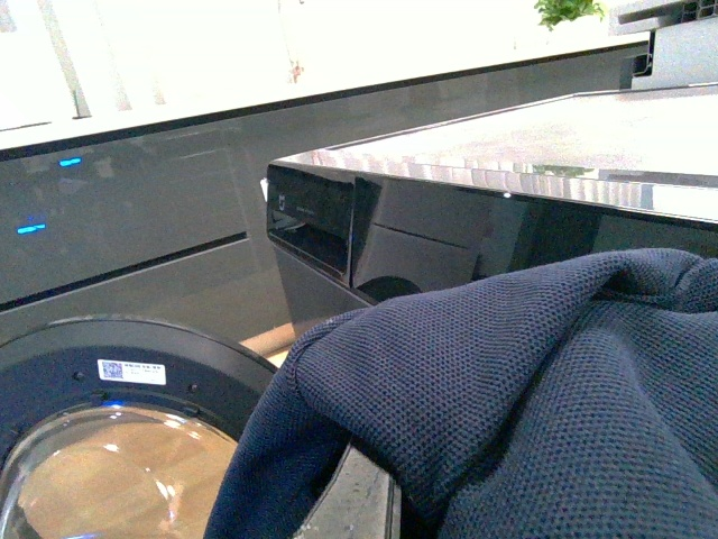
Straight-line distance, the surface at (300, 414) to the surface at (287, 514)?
1.4 inches

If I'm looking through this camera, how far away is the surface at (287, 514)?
4.0 inches

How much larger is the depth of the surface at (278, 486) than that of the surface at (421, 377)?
1.1 inches

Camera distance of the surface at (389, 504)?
2.4 inches

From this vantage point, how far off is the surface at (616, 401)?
2.5 inches

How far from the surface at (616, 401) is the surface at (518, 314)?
0.7 inches

